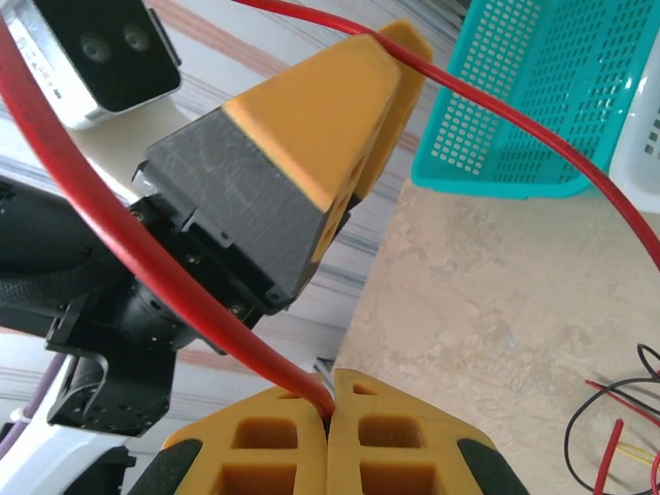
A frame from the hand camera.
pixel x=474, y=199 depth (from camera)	58.4 centimeters
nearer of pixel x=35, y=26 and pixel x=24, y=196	Pixel x=35, y=26
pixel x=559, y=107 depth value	50.0 centimeters
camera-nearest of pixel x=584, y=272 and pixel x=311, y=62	Pixel x=311, y=62
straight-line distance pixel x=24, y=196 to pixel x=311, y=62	15.2 centimeters
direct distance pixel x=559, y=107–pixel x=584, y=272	21.7 centimeters
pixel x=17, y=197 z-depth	17.2 centimeters
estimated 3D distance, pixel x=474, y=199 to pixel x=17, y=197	53.9 centimeters
